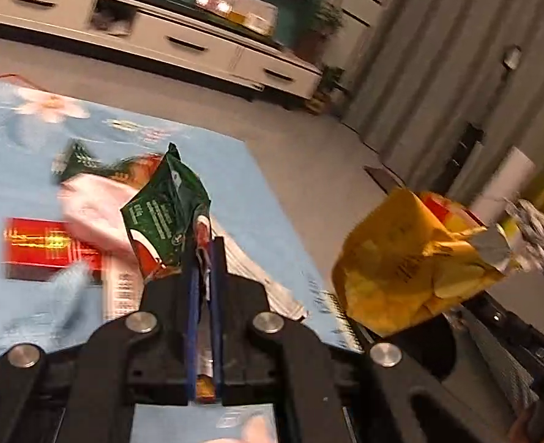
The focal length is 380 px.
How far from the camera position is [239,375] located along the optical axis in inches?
2.87

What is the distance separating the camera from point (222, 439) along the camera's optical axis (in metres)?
0.270

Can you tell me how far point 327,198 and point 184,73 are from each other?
1.041 m

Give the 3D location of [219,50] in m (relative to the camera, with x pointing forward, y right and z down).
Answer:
(1.869, -0.263, -0.917)

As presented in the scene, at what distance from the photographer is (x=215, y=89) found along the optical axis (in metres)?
2.077

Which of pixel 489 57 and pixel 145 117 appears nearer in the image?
pixel 145 117

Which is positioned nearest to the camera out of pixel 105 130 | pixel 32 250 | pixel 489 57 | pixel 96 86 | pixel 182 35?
pixel 32 250

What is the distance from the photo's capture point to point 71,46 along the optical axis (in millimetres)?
1539

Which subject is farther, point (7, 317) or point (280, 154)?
point (280, 154)

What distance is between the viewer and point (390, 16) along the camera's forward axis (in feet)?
8.025

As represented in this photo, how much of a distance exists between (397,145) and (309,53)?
87.6 centimetres

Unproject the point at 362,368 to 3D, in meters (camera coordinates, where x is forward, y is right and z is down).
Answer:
(0.074, 0.020, 0.031)

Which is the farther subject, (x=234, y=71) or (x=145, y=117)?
(x=234, y=71)

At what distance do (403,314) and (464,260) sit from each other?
2.18 inches

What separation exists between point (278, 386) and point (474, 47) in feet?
8.367

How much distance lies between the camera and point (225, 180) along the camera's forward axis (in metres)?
0.559

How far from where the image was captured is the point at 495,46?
6.043ft

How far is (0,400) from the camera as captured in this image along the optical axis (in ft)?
0.159

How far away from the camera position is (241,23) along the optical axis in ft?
6.557

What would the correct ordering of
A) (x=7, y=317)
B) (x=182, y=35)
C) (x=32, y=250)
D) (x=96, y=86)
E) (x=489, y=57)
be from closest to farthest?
1. (x=7, y=317)
2. (x=32, y=250)
3. (x=96, y=86)
4. (x=182, y=35)
5. (x=489, y=57)

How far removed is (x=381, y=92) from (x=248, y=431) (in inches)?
106.24

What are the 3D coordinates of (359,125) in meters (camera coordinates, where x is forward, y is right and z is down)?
(2.779, 0.688, -0.708)

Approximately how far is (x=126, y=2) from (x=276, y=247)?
158.7 cm
